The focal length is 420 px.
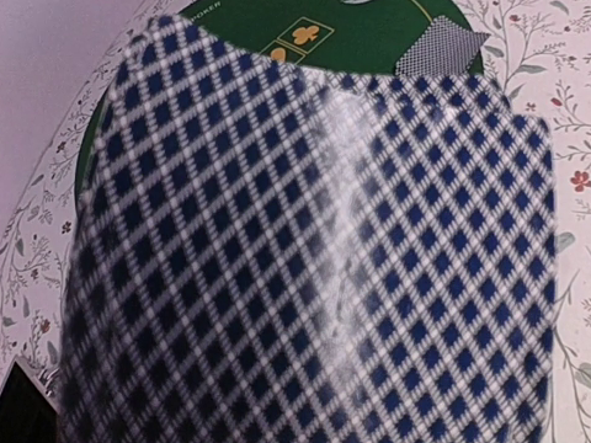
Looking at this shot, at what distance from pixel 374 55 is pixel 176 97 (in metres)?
0.37

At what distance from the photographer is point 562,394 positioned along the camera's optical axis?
0.22 m

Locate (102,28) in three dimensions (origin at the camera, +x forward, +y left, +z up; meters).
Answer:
(0.576, 0.315, 0.300)

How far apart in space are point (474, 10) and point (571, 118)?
0.548 feet

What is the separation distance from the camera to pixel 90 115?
523mm

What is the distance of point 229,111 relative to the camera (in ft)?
0.20

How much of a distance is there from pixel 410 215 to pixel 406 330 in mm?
15

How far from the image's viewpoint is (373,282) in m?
0.06

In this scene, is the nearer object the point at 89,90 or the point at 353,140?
the point at 353,140

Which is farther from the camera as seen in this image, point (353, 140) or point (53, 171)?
point (53, 171)

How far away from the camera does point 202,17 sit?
52.7 cm

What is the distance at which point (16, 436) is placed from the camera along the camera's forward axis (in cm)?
32.7

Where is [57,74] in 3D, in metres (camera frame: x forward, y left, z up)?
(0.525, 0.355, 0.207)

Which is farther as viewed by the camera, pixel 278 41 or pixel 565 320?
pixel 278 41

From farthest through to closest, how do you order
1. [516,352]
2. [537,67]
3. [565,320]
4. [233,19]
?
[233,19] > [537,67] > [565,320] > [516,352]

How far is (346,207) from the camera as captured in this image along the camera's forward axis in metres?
0.06

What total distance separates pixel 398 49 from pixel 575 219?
9.20 inches

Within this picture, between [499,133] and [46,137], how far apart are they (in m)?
0.63

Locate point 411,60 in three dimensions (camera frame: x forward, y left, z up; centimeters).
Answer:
(36.4, -10.9, 15.1)

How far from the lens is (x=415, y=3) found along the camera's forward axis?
0.40 metres

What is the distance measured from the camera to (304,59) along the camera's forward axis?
1.373 ft

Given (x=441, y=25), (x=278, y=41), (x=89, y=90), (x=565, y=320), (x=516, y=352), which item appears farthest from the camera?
(x=89, y=90)

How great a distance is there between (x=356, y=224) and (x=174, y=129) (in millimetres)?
29
